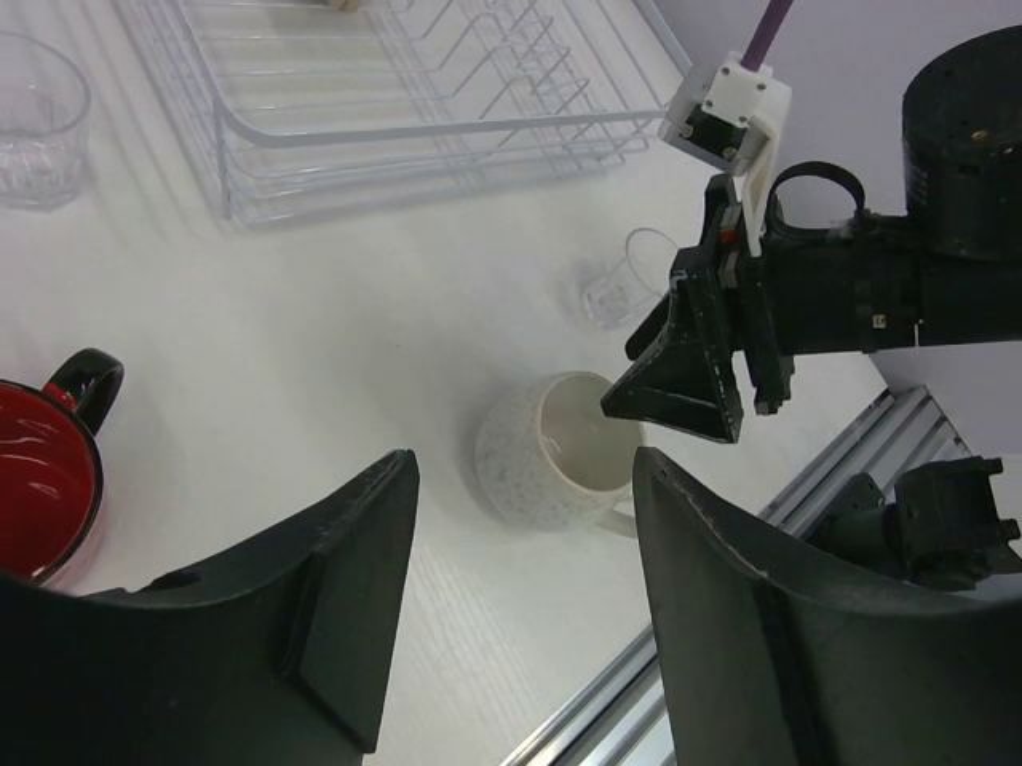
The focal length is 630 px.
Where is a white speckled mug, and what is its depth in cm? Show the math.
Location: (580, 463)
Endpoints: (549, 528), (568, 373)
Size in the image = √((568 − 549)² + (528 − 373)²) = 156 px
Actual size ≈ 9.2 cm
Distance = focal length × actual size / size in the image = 630 × 9.2 / 156 = 37.2 cm
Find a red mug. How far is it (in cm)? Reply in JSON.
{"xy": [51, 469], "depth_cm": 29.5}
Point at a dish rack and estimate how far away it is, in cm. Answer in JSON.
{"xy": [307, 107], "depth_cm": 45.9}
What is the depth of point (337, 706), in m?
0.089
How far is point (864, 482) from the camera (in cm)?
60.2
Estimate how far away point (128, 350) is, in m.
0.340
